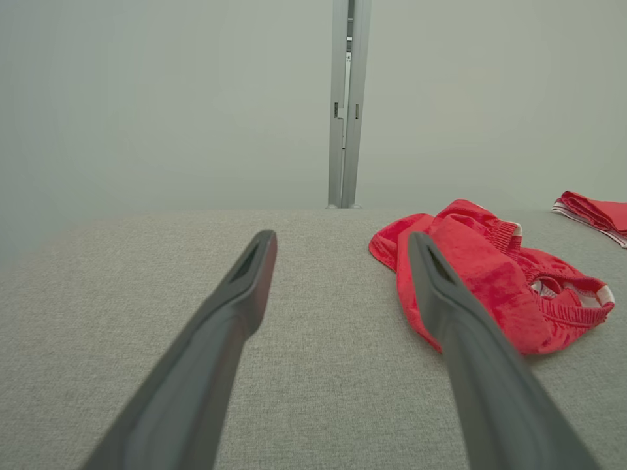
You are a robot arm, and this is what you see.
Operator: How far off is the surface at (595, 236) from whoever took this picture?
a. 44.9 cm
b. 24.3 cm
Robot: a. 44.9 cm
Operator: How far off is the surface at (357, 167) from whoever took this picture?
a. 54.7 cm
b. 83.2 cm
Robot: b. 83.2 cm
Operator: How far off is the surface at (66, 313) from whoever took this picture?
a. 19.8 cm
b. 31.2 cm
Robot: b. 31.2 cm
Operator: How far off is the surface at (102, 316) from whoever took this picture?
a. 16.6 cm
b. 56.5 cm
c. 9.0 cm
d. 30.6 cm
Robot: d. 30.6 cm
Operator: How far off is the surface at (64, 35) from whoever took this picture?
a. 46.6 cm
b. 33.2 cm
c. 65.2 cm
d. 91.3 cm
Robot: c. 65.2 cm
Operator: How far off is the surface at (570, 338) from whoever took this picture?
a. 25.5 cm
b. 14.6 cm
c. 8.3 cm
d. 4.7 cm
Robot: a. 25.5 cm
